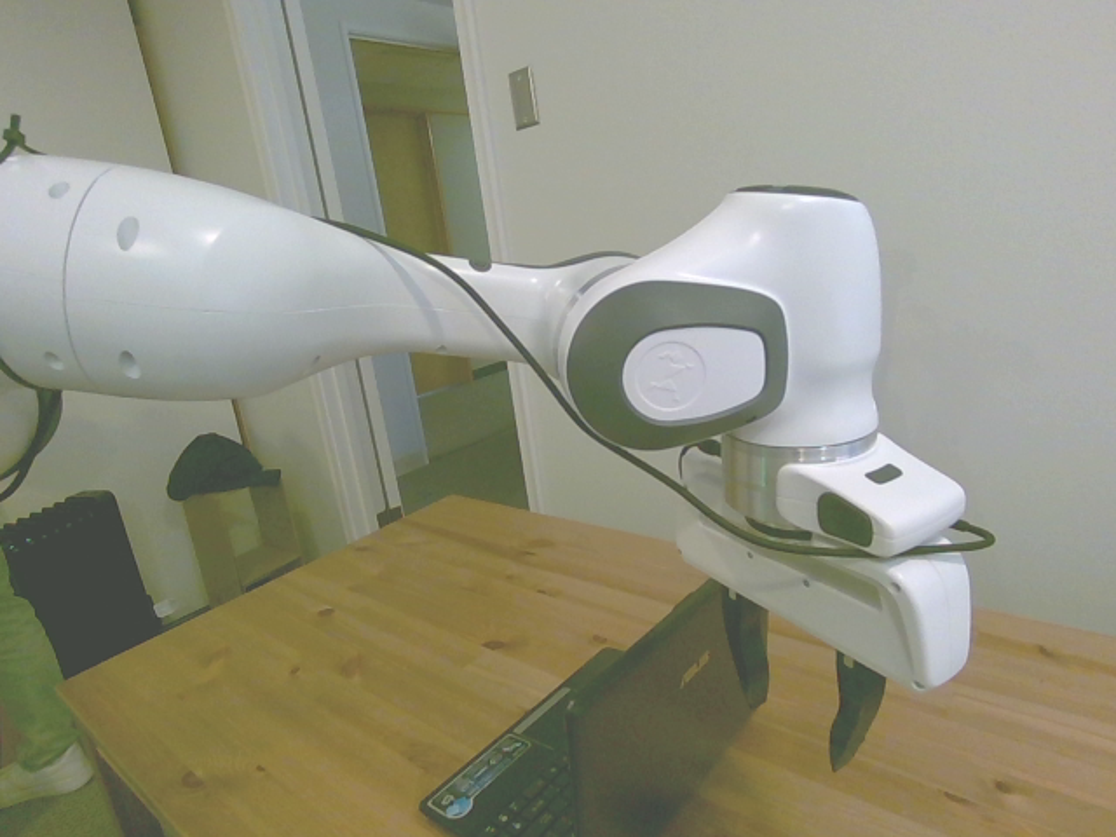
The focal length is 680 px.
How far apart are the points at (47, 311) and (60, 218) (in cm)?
3.8
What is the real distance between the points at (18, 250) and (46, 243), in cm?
1.1
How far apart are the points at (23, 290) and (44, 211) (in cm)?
3.3
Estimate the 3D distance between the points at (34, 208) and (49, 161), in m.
0.03
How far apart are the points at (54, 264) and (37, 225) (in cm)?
1.7
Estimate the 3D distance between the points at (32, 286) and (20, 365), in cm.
4.3
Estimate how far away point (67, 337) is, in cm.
28.7
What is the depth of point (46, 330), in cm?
28.3
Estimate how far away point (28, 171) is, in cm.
28.5
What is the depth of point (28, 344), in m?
0.29
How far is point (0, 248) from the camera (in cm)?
27.2
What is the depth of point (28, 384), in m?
0.32
